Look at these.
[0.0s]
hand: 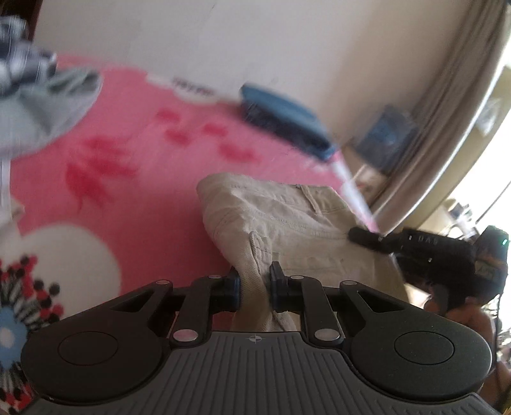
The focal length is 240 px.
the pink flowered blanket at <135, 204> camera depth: 21.4 centimetres
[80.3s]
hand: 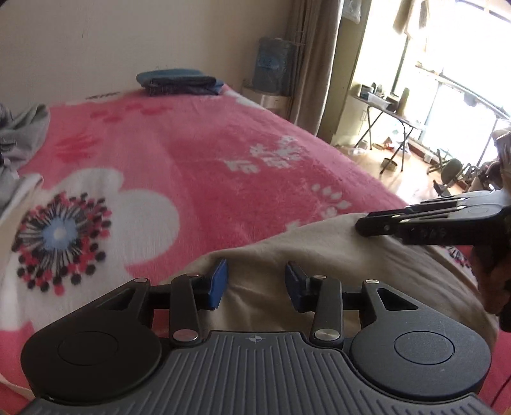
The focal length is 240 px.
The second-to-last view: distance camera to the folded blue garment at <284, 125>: 46.3 centimetres
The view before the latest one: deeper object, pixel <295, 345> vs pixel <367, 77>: pixel <367, 77>
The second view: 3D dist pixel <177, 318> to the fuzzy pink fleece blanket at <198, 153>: 30.5 centimetres
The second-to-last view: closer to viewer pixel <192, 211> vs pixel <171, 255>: pixel <171, 255>
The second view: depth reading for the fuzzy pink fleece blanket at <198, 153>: 34.2 centimetres
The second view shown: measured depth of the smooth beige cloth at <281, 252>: 15.2 centimetres
